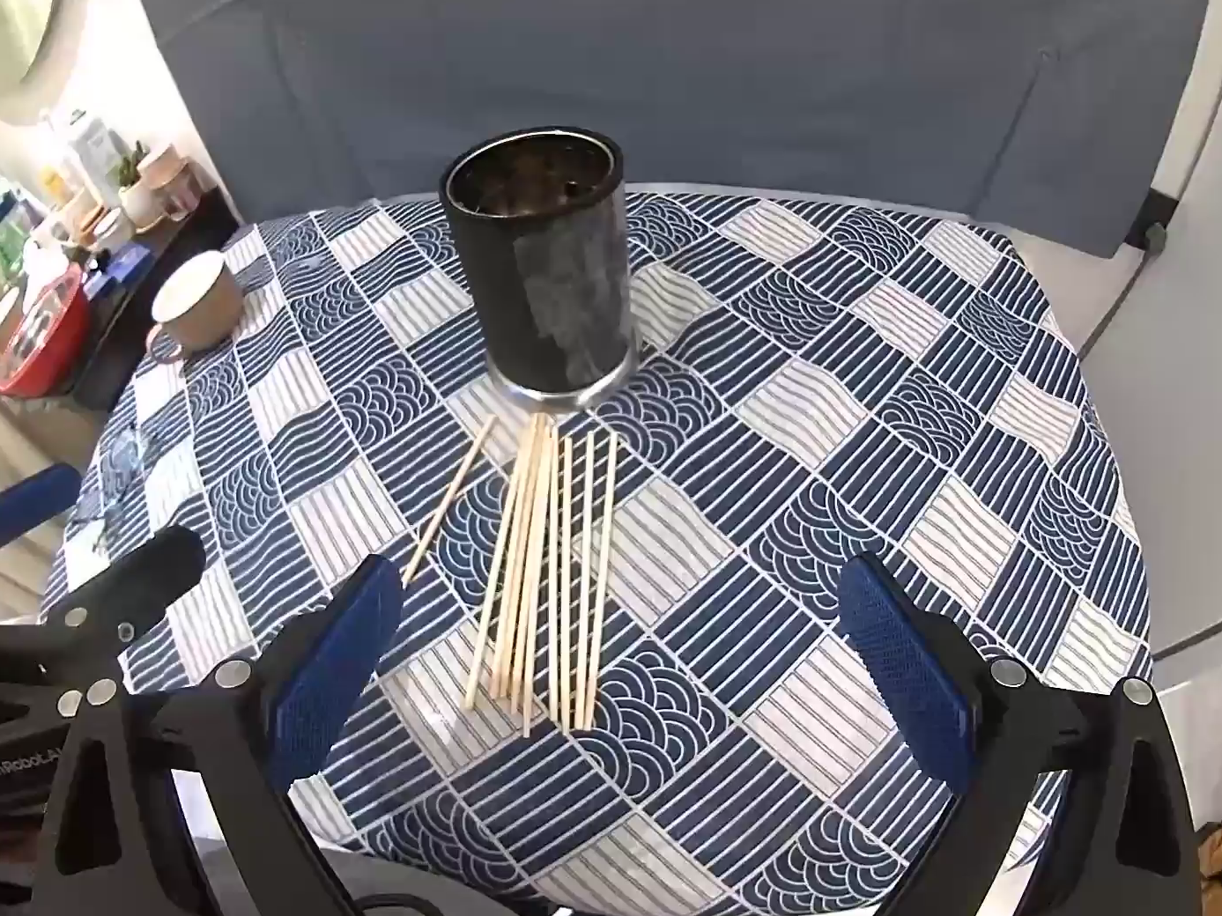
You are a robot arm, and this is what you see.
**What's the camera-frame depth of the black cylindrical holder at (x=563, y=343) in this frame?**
33.0 cm

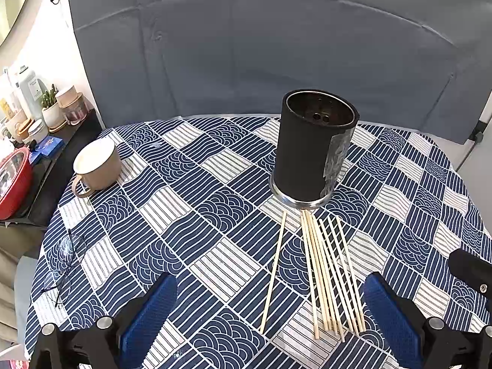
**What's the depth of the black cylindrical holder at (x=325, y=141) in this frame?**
27.6 cm

